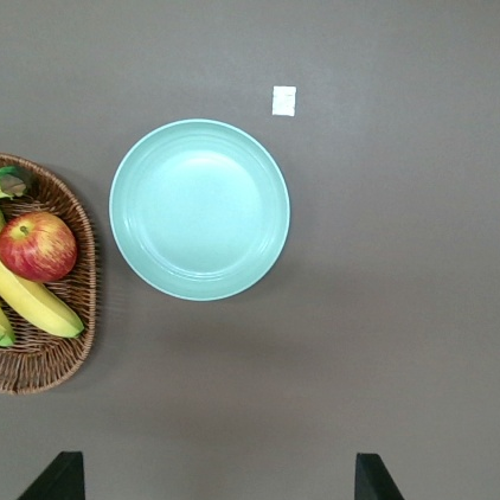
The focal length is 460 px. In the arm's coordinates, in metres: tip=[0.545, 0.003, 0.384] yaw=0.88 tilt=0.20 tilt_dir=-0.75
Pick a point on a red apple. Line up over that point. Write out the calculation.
Red apple: at (37, 248)
Where the gripper would land: (243, 250)
Gap right in the picture ≈ -0.205 m
Gap up in the picture ≈ 0.021 m
Picture right, in the arm's axes = (cos(yaw), sin(yaw)) = (cos(0.88), sin(0.88)) = (0.637, 0.771)
Picture up, in the arm's axes = (-sin(yaw), cos(yaw)) = (-0.771, 0.637)
Move = gap right × picture right + gap up × picture up = -0.205 × (0.637, 0.771) + 0.021 × (-0.771, 0.637) = (-0.147, -0.145) m
New position = tip + move = (0.545, 0.003) + (-0.147, -0.145) = (0.398, -0.142) m
Length of the move = √((-0.147)² + (-0.145)²) = 0.206 m
Lined up already (within 0.02 m)? 0.206 ≥ 0.02, so no
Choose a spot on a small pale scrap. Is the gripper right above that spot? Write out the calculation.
Small pale scrap: at (284, 95)
Where the gripper would land: (243, 250)
Gap right in the picture ≈ 0.049 m
Gap up in the picture ≈ 0.167 m
Picture right, in the arm's axes = (cos(yaw), sin(yaw)) = (cos(0.88), sin(0.88)) = (0.637, 0.771)
Picture up, in the arm's axes = (-sin(yaw), cos(yaw)) = (-0.771, 0.637)
Move = gap right × picture right + gap up × picture up = 0.049 × (0.637, 0.771) + 0.167 × (-0.771, 0.637) = (-0.098, 0.144) m
New position = tip + move = (0.545, 0.003) + (-0.098, 0.144) = (0.447, 0.147) m
Length of the move = √((-0.098)² + 0.144²) = 0.174 m
Lined up (within 0.02 m)? 0.174 ≥ 0.02, so no
